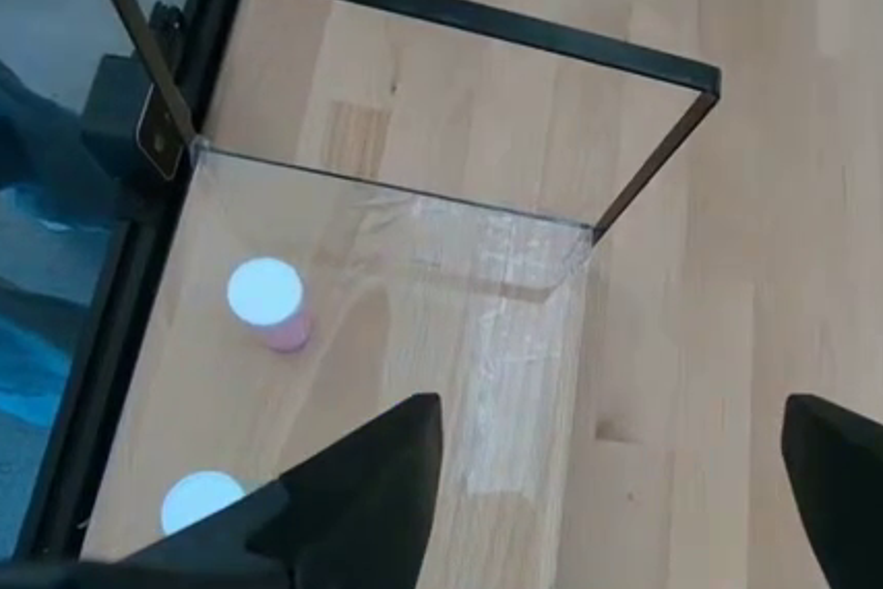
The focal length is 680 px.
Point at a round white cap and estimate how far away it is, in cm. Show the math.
Pixel: (265, 290)
Endpoints: (228, 291), (302, 291)
Span in the image = 302 - 228 = 74 px
Physical span ≈ 2.6 cm
Depth = focal length · physical span / span in the image = 680 · 2.6 / 74 = 23.9 cm
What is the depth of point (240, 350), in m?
0.300
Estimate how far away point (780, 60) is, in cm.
47.1
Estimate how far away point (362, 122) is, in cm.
39.0
